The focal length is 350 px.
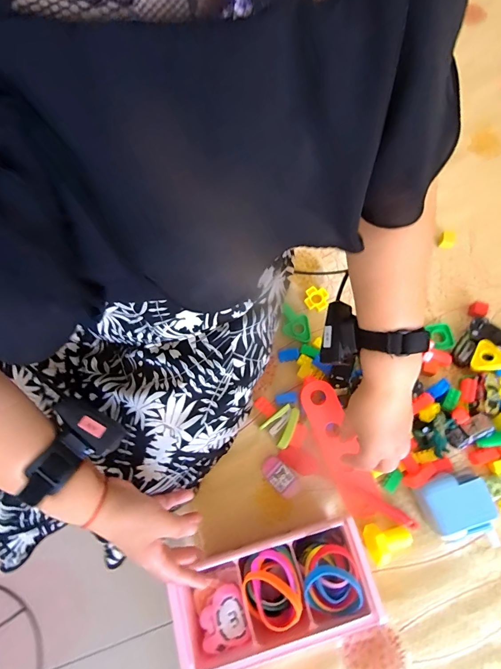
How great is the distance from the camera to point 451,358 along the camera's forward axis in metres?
0.55

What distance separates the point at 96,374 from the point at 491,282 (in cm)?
63.3

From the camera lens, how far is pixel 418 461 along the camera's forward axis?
49.4 cm

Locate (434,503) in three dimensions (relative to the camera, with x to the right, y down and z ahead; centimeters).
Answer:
(23.4, 21.6, 44.5)

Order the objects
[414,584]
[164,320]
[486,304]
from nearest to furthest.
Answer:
[164,320] → [414,584] → [486,304]

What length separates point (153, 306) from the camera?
1.147ft

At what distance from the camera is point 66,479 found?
0.33m

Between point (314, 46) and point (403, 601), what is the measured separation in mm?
581

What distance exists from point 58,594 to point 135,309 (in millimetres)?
971

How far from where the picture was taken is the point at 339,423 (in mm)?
516

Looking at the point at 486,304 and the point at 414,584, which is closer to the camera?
the point at 414,584

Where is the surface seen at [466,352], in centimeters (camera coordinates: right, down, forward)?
(34.2, 2.9, 55.7)

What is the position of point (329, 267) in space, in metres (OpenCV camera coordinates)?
(0.136, -0.115, 0.608)

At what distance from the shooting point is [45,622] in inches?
33.52

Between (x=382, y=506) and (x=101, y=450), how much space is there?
0.39 metres

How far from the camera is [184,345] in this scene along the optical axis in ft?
1.38

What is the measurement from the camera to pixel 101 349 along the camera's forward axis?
17.63 inches

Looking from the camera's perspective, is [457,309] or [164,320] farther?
[457,309]

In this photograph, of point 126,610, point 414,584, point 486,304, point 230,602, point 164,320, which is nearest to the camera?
point 164,320

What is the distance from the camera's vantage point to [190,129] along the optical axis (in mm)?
176

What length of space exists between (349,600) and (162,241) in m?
0.44

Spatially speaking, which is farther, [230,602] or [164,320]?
[230,602]

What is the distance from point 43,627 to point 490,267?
1.25m
